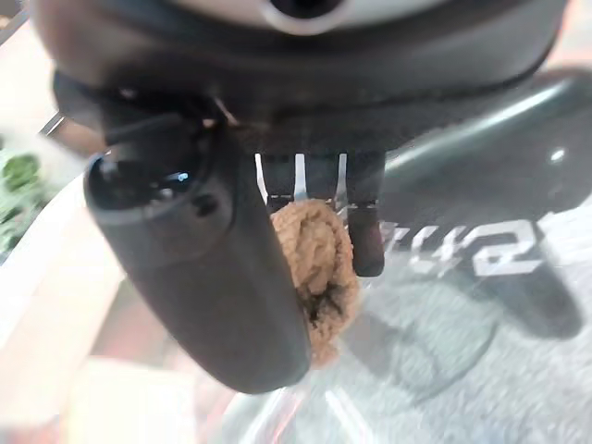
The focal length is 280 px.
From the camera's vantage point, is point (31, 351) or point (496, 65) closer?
point (496, 65)

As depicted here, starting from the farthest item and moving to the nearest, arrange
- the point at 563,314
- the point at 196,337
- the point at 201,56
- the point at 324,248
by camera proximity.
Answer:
the point at 563,314 > the point at 324,248 > the point at 196,337 > the point at 201,56

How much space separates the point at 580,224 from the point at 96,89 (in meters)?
0.197

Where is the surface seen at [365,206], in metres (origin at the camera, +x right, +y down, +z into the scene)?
(0.029, -0.010, 0.114)

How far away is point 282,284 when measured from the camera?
0.238 feet

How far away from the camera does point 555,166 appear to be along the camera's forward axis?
139 millimetres

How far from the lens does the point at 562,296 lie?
14.9 centimetres

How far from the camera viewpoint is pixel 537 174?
0.469ft

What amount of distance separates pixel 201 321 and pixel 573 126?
0.201 m

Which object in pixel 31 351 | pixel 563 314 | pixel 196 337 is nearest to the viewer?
pixel 196 337

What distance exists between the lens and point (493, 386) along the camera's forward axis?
0.150 metres

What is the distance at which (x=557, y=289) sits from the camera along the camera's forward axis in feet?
0.494

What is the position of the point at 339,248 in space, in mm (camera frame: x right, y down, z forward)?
(17, 6, 101)

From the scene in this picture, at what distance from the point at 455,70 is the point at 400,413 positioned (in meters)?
0.180

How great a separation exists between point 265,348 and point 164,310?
1.18 inches

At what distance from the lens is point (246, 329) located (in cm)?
7.2

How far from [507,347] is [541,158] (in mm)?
103

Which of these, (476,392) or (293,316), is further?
(476,392)

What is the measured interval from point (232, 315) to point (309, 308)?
0.040 meters

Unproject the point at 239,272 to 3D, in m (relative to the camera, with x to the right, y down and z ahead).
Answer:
(-0.012, 0.009, 0.062)

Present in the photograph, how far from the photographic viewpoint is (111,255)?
0.319 metres

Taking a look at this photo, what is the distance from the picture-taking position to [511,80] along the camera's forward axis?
0.163ft

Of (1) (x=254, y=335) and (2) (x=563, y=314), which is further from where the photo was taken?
(2) (x=563, y=314)
